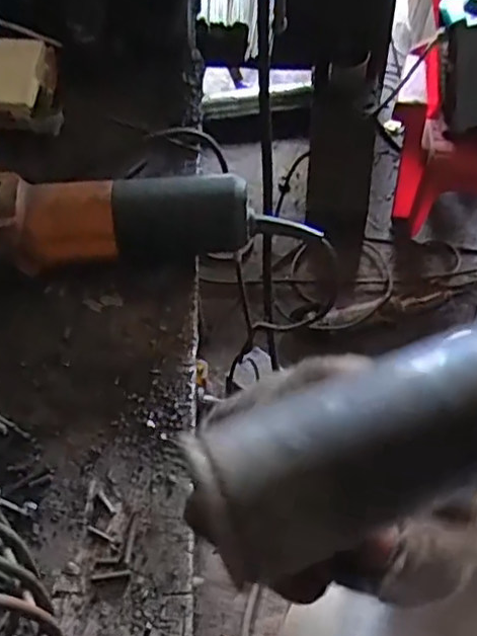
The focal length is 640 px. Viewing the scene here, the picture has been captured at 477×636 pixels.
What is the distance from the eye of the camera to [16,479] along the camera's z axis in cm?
45.3

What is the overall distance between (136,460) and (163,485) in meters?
0.029

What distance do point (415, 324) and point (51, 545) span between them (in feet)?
3.910

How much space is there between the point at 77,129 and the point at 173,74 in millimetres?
103

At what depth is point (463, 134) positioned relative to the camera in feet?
4.900

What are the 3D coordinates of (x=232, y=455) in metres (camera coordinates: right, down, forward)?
(-0.001, 0.024, 0.107)

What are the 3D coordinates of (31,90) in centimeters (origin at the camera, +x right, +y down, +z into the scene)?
(-18.5, -20.0, 60.3)

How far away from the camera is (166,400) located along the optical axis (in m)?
0.479

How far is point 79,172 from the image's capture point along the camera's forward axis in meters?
0.636

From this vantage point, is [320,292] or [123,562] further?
[320,292]

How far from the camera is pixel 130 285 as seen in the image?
1.779 ft

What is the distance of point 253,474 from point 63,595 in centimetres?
35.9

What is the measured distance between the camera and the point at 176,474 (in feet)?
1.466

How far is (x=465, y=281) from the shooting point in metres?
1.601

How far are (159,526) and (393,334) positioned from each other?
3.647 ft

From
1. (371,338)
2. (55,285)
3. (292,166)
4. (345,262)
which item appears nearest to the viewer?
(55,285)

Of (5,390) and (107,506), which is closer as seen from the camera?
(107,506)

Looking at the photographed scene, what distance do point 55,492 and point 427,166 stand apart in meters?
1.334

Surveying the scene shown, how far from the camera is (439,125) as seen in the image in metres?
1.511

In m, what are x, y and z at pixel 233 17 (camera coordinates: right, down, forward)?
(-0.011, -0.635, 1.469)

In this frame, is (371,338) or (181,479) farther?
(371,338)

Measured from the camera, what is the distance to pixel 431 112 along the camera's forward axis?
1592 mm

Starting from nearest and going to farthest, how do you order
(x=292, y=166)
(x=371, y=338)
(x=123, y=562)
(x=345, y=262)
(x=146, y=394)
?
(x=123, y=562)
(x=146, y=394)
(x=371, y=338)
(x=345, y=262)
(x=292, y=166)
